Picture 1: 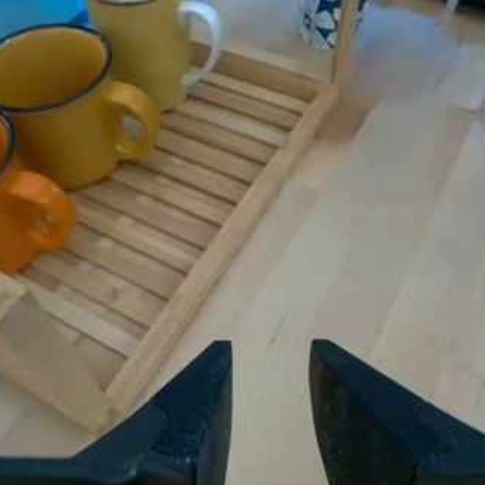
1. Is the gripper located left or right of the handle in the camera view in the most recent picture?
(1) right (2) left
(1) right
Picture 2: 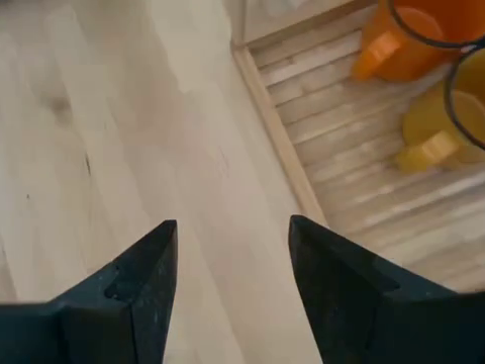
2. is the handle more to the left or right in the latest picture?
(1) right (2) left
(1) right
